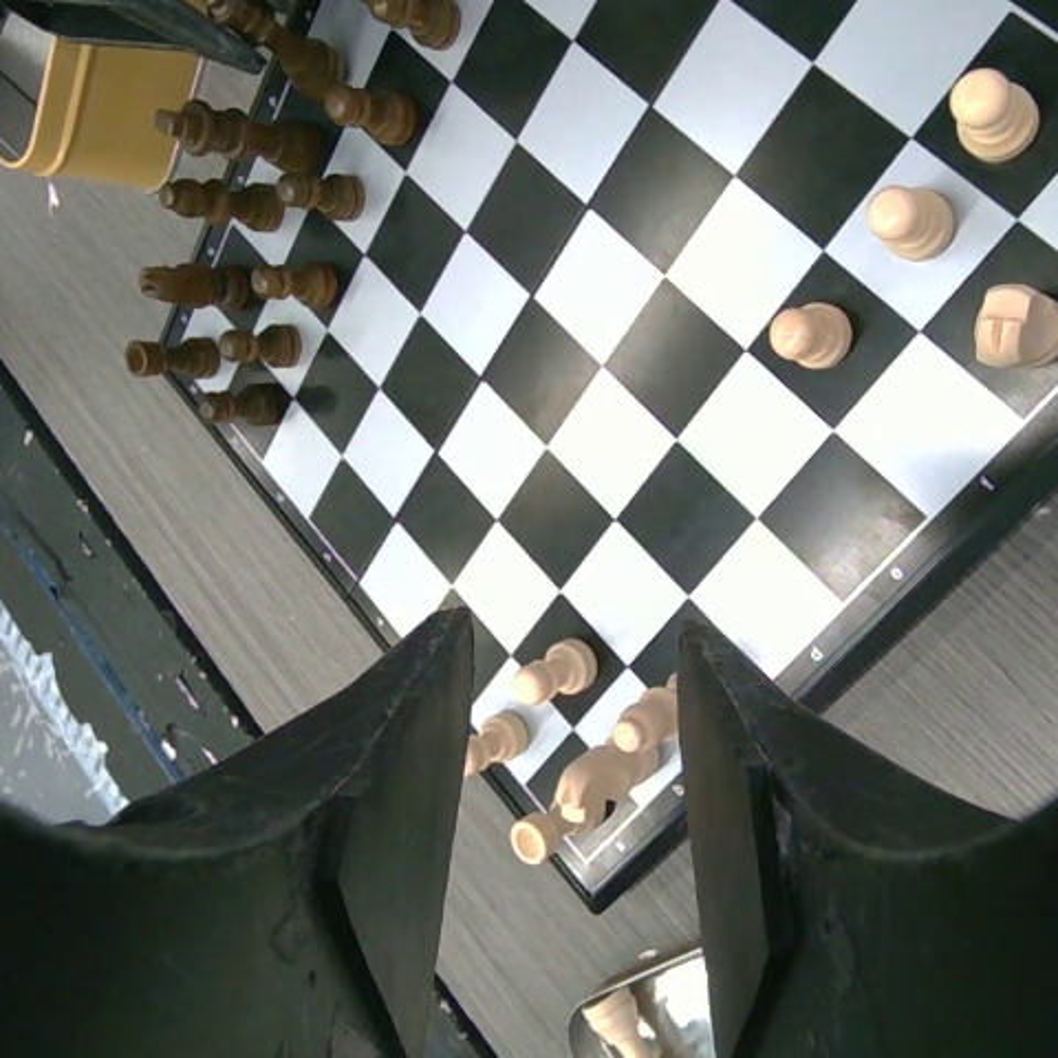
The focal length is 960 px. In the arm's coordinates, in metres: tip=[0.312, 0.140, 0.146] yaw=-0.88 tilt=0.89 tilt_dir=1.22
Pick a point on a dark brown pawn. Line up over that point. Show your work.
Dark brown pawn: at (331, 197)
Spot straight below the gripper: (815, 542)
Offset right in the picture ≈ -0.165 m
Offset up in the picture ≈ 0.102 m
Picture right, in the arm's axes = (cos(yaw), sin(yaw)) = (cos(-0.88), sin(-0.88)) = (0.637, -0.771)
Picture up, in the arm's axes = (-sin(yaw), cos(yaw)) = (0.771, 0.637)
Move = offset right · picture right + offset up · picture up = -0.165 · (0.637, -0.771) + 0.102 · (0.771, 0.637) = (-0.026, 0.192) m
Goal = tip + move = (0.312, 0.140) + (-0.026, 0.192) = (0.286, 0.332) m
Length of the move = √((-0.026)² + 0.192²) = 0.194 m
Already lined up (within 0.02 m)? 0.194 ≥ 0.02, so no
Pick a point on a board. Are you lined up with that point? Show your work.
Board: at (552, 457)
Spot straight below the gripper: (815, 542)
Offset right in the picture ≈ -0.084 m
Offset up in the picture ≈ 0.019 m
Picture right, in the arm's axes = (cos(yaw), sin(yaw)) = (cos(-0.88), sin(-0.88)) = (0.637, -0.771)
Picture up, in the arm's axes = (-sin(yaw), cos(yaw)) = (0.771, 0.637)
Move = offset right · picture right + offset up · picture up = -0.084 · (0.637, -0.771) + 0.019 · (0.771, 0.637) = (-0.039, 0.077) m
Goal = tip + move = (0.312, 0.140) + (-0.039, 0.077) = (0.273, 0.217) m
Length of the move = √((-0.039)² + 0.077²) = 0.086 m
Lined up (within 0.02 m)? 0.086 ≥ 0.02, so no
